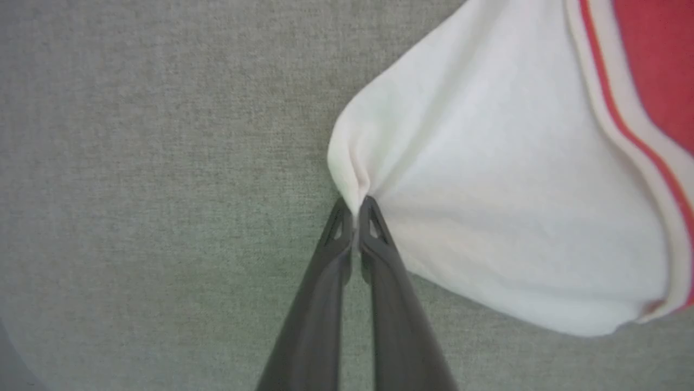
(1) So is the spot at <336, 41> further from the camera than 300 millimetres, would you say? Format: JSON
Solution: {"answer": false}
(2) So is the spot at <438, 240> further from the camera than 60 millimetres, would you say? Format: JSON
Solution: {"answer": true}
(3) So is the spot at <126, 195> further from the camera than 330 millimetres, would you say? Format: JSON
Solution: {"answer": false}
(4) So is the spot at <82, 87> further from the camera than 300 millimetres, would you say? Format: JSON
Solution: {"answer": false}
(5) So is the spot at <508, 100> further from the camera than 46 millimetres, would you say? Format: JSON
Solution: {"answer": true}
